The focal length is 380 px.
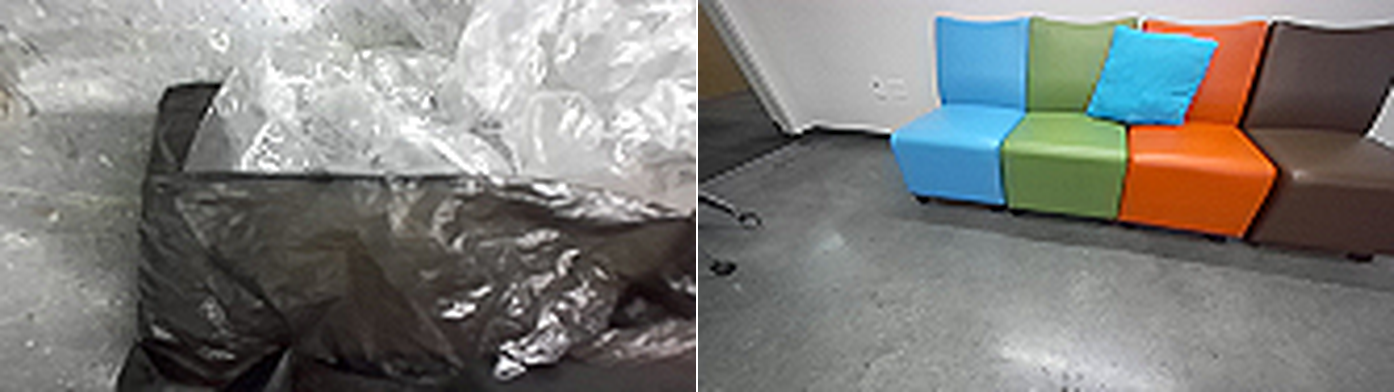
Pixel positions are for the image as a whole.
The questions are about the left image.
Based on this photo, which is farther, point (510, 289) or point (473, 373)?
point (510, 289)

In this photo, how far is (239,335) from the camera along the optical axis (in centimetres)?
10.8

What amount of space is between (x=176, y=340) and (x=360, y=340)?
0.185 ft

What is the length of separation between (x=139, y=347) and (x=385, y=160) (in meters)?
0.102

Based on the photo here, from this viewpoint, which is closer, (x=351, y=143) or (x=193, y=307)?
(x=193, y=307)

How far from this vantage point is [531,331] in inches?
4.49

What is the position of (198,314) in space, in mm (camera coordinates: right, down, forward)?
(-45, 35, 112)

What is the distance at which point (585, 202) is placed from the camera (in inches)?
4.48

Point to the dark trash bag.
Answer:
(310,261)

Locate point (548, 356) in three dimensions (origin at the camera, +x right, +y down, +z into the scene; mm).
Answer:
(61, 49, 115)

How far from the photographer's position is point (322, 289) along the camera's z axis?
4.28 inches

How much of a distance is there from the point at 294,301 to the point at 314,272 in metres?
0.011

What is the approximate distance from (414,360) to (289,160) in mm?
78

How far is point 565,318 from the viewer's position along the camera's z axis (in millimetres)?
115

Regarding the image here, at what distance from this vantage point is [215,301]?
110 millimetres

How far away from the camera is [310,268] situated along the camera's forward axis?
10.8cm

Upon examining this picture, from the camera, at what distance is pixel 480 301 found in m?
0.112

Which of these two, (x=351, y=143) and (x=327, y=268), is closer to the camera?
(x=327, y=268)
